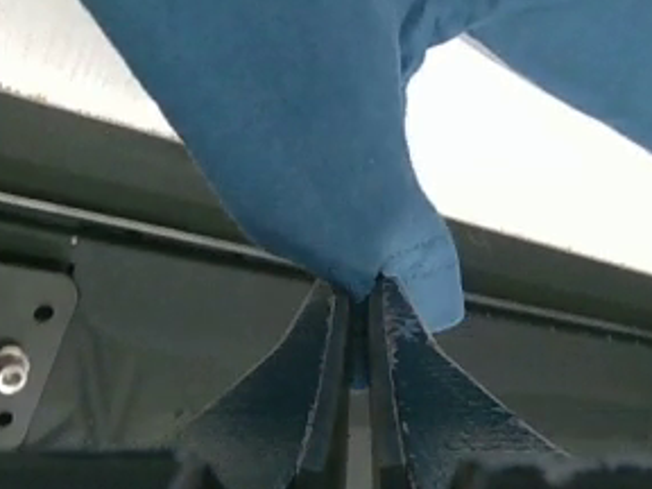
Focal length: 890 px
depth of the spot at pixel (179, 331)
Maybe 12.9 inches.
depth of the spot at pixel (526, 146)
Maybe 14.6 inches.
depth of the spot at pixel (632, 48)
Maybe 14.5 inches.
